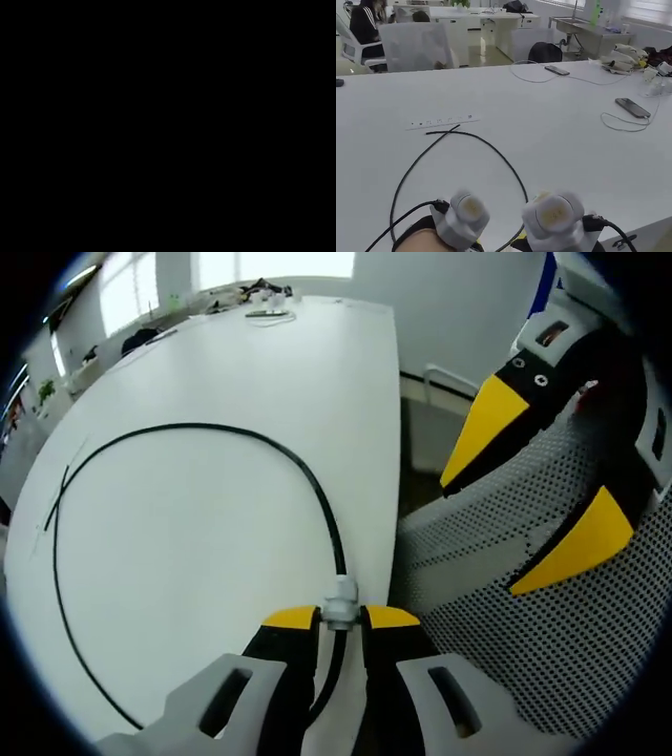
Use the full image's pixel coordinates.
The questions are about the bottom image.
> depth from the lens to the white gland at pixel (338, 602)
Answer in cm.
11.0cm
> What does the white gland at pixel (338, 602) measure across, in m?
0.019m
